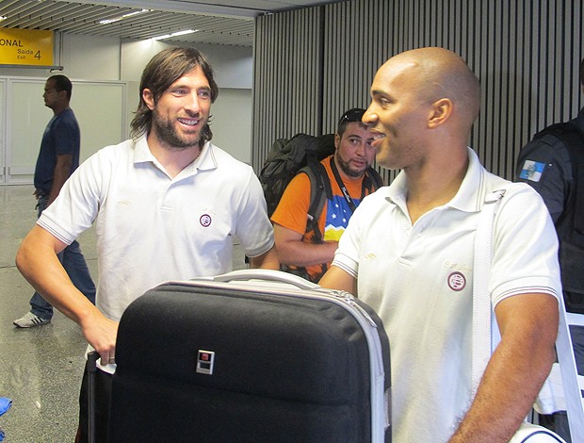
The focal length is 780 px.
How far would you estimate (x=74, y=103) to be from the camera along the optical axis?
18422 mm

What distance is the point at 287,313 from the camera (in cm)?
139

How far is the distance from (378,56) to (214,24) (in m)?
11.1

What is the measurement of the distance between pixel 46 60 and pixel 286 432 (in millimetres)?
18397

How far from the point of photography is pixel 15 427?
4305mm

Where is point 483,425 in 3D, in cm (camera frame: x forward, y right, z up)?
(143, 35, -37)

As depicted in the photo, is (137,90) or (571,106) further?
(137,90)

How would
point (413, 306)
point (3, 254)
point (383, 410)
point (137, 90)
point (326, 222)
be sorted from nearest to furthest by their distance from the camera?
point (383, 410)
point (413, 306)
point (326, 222)
point (3, 254)
point (137, 90)

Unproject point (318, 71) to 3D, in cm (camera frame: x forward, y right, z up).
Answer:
(584, 20, 112)

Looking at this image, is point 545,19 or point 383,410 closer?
point 383,410

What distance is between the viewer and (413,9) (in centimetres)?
504

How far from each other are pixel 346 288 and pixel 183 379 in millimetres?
664

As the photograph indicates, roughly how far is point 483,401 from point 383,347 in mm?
212

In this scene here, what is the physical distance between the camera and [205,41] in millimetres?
19578

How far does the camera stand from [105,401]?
205cm

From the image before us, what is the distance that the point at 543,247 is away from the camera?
1632 mm

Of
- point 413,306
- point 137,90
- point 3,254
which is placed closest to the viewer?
point 413,306

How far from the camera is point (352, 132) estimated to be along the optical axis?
159 inches

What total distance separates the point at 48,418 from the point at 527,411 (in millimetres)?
3563

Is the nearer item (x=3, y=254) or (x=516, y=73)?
(x=516, y=73)

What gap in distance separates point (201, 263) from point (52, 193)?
406cm

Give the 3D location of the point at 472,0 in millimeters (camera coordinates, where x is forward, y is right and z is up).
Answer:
(4613, 1062, 1301)

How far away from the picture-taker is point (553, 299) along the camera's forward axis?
5.19 feet
